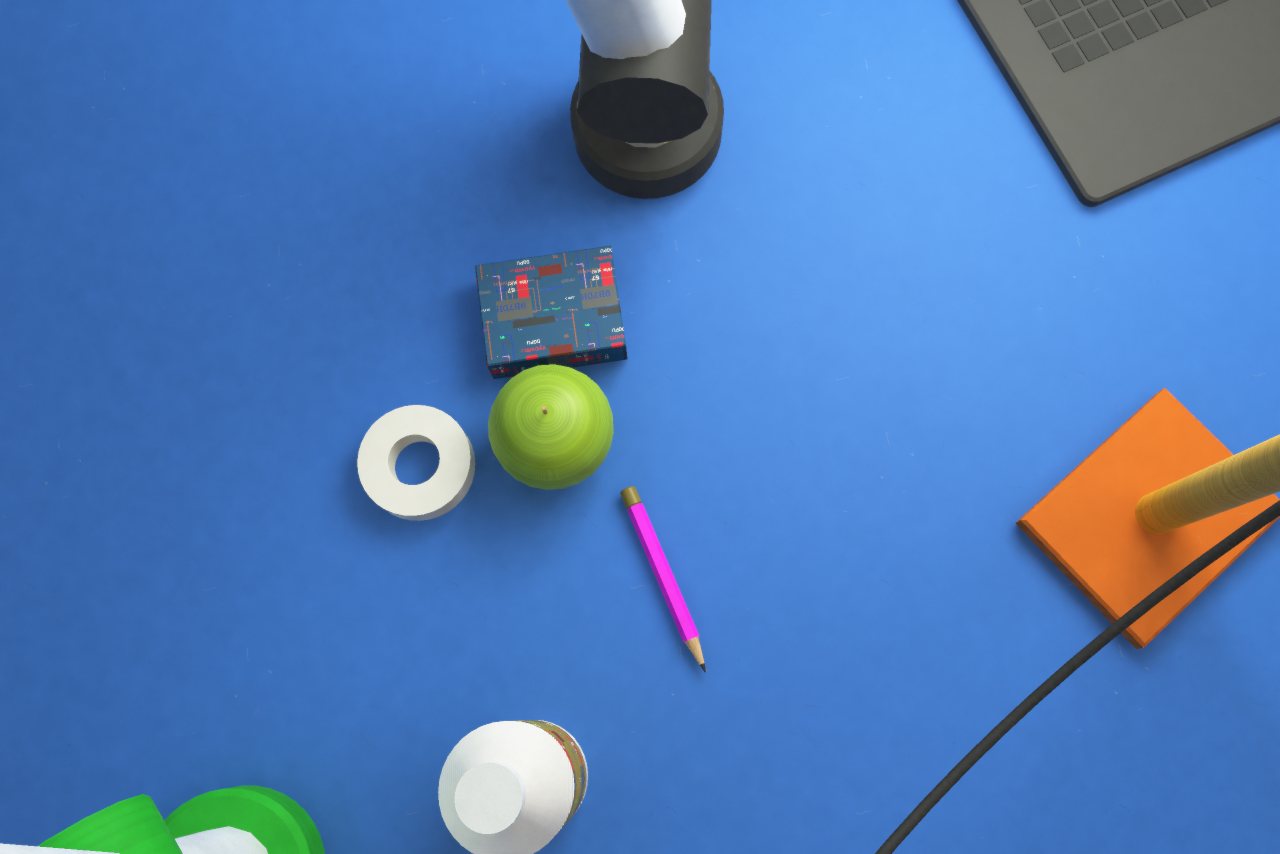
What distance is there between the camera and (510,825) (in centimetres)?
52.4

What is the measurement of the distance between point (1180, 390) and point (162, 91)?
2.316ft

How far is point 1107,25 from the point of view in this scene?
2.546 ft

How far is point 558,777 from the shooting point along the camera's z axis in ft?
1.803

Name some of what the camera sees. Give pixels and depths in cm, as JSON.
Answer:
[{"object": "bottle", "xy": [512, 786], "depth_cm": 50.6}, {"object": "pencil", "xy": [662, 572], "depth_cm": 69.5}]

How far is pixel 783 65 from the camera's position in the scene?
78.7cm

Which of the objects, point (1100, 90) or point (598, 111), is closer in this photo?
point (598, 111)

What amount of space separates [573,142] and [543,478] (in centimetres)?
24.7

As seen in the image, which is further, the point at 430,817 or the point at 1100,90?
the point at 1100,90

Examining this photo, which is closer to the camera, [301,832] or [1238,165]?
[301,832]

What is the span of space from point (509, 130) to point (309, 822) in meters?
0.457

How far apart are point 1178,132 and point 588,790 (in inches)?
22.30

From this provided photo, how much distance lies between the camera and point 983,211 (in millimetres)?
758

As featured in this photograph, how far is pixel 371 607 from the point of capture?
0.703m

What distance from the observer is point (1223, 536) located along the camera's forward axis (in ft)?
2.258

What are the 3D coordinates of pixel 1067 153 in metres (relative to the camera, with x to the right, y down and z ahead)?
(0.281, -0.180, 0.754)

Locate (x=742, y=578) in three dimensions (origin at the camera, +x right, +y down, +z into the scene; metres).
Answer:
(0.063, 0.093, 0.703)

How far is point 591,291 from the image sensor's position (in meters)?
0.718
